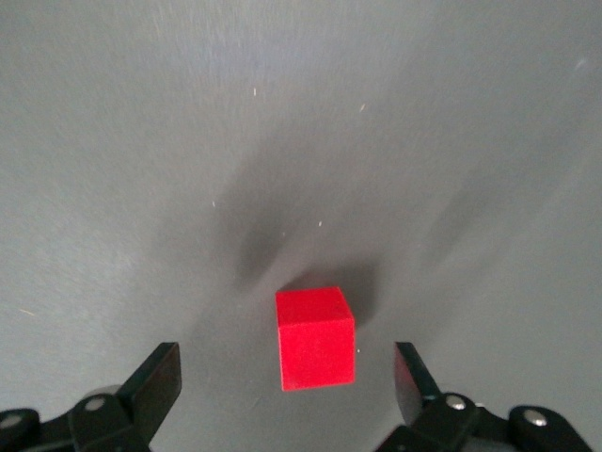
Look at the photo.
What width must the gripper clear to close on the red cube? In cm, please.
3.4 cm
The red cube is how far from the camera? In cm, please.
16.3 cm
